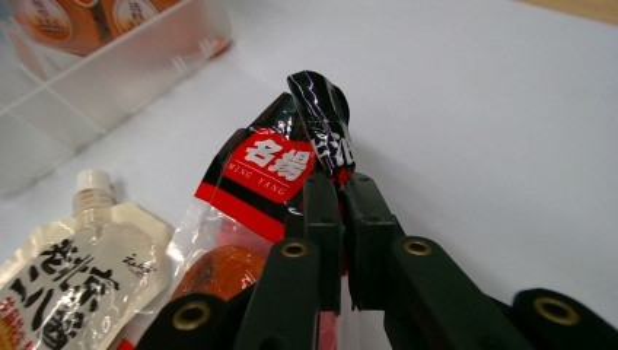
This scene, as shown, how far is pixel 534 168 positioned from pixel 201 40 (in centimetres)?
23.4

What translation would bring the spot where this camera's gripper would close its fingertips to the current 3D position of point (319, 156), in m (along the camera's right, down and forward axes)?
(-0.004, -0.013, 0.010)

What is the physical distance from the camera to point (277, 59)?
24.5 cm

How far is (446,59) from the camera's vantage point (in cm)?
20.9

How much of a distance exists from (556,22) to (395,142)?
0.145 m

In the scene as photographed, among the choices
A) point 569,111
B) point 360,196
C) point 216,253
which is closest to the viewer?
point 360,196

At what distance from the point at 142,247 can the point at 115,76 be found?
124 mm

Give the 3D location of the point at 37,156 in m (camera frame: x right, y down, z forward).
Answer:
(-0.181, -0.012, 0.210)

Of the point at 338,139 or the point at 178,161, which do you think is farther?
the point at 178,161

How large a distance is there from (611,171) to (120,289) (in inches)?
9.27

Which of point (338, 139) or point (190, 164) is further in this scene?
point (190, 164)

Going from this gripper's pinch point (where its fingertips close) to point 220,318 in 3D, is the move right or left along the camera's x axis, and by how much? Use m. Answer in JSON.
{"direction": "left", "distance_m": 0.024}

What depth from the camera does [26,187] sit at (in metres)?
0.219

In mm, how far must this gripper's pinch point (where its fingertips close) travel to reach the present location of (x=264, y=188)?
56

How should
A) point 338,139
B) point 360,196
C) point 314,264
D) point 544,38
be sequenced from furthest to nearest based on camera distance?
point 544,38, point 338,139, point 360,196, point 314,264

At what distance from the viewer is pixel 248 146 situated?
0.178m

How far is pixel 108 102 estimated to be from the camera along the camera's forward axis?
22.1 cm

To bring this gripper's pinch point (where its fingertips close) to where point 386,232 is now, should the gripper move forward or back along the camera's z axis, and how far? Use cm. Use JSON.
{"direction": "back", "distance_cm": 3.6}

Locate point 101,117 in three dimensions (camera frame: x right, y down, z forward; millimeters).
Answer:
(-147, -41, 224)

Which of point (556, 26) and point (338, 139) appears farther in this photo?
point (556, 26)

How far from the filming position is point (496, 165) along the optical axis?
0.523 ft

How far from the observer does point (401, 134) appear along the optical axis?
0.597 feet

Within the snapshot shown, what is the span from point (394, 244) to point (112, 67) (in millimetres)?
220

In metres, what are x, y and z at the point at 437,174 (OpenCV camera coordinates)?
(0.067, 0.000, 0.163)

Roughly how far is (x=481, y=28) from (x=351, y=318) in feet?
0.701

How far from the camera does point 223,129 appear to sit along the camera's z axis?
0.213 metres

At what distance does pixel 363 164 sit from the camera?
176 millimetres
